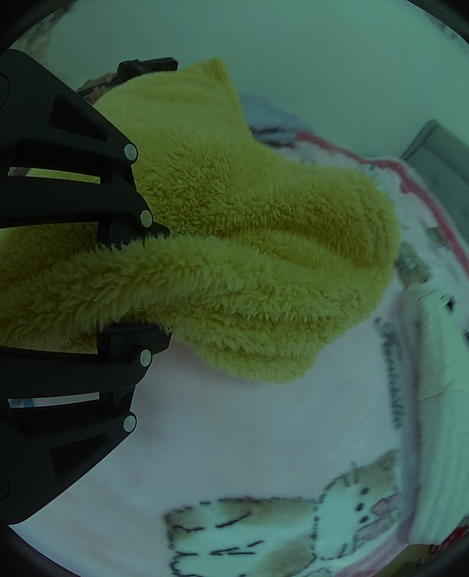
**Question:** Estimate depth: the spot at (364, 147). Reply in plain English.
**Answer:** It's about 107.4 cm away.

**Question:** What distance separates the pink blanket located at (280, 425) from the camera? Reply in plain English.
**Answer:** I'd estimate 18.7 cm.

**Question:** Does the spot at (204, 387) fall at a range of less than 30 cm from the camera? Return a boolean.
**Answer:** true

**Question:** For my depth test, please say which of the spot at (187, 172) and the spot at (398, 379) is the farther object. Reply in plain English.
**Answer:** The spot at (398, 379) is further away.

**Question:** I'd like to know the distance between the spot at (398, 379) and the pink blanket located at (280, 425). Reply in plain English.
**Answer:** They're about 20.5 cm apart.

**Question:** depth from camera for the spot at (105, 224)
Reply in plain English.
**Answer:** I'd say 6.4 cm.

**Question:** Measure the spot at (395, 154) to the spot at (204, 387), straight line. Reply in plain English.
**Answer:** It's about 184.3 cm.

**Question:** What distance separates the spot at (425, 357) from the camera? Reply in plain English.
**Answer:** Estimated at 22.9 cm.

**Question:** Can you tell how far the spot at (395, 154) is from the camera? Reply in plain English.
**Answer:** Estimated at 111.4 cm.

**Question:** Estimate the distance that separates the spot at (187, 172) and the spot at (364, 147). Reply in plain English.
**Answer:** About 153.7 cm apart.

